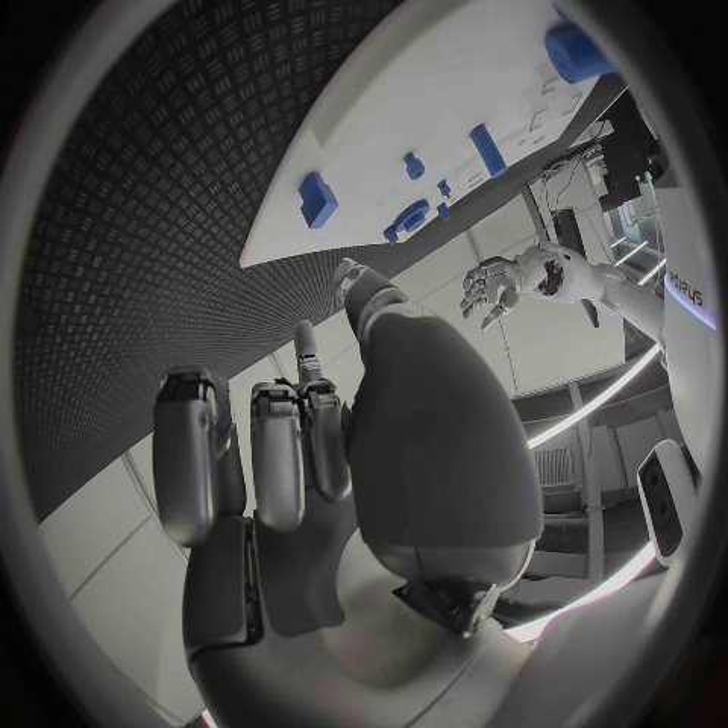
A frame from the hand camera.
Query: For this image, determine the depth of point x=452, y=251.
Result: Close to 131.4cm.
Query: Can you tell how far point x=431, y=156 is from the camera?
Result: I'd estimate 14.3cm.
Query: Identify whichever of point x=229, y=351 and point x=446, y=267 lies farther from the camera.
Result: Point x=446, y=267, it's more distant.
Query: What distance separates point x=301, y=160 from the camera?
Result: 9.1cm, roughly.
